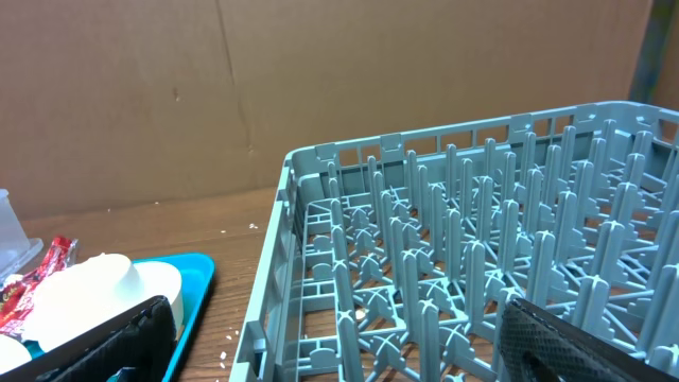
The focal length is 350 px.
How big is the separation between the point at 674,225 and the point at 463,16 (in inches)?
15.52

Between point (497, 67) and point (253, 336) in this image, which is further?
point (497, 67)

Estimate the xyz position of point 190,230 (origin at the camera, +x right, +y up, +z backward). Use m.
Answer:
(-0.230, -0.065, -0.542)

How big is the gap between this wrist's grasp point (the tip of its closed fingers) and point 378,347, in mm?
200

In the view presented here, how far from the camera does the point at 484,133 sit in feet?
1.70

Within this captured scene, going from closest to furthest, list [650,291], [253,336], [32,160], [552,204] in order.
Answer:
1. [253,336]
2. [650,291]
3. [552,204]
4. [32,160]

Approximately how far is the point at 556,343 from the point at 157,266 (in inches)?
15.34

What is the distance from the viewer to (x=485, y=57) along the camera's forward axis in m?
0.56

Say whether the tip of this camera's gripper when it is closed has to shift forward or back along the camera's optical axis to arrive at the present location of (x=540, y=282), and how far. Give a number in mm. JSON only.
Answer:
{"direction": "forward", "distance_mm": 174}

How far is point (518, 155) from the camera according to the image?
1.664 feet

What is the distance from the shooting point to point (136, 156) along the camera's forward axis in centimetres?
62.5

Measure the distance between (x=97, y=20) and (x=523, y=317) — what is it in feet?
2.20

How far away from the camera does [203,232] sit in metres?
0.53

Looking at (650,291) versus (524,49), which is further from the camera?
(524,49)

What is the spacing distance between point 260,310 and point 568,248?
317mm

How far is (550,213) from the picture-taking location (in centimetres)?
39.6

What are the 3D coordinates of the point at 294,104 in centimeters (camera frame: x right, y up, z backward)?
(-7.1, 14.5, -58.5)

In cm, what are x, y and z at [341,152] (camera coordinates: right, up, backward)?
(0.7, 5.7, -52.6)

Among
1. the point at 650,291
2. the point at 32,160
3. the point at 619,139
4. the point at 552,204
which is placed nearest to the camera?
the point at 650,291

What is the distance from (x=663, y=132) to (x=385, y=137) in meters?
0.36

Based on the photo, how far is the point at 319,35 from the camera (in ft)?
1.76

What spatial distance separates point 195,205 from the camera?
0.63 meters

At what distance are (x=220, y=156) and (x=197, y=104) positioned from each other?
9.7cm

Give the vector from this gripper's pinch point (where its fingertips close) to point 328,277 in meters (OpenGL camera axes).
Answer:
(-0.009, -0.061, -0.283)

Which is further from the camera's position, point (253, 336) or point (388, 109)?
point (388, 109)

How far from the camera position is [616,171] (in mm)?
467

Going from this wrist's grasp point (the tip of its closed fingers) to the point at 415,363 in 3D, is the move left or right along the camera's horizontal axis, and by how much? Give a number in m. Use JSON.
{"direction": "right", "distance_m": 0.063}
